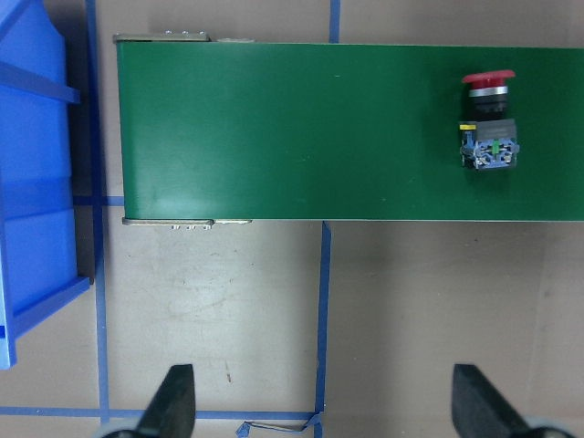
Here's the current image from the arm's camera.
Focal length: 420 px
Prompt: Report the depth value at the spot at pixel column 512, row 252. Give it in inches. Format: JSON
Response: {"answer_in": 18.0}

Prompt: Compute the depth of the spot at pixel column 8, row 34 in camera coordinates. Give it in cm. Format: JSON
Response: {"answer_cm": 31.5}

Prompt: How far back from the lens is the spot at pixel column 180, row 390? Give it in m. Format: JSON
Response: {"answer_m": 0.128}

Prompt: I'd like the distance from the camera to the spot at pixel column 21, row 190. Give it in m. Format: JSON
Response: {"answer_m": 0.343}

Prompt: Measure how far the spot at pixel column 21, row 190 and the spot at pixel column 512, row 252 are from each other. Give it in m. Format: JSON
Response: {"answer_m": 0.475}

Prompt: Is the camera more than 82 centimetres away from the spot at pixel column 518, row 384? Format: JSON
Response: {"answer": false}

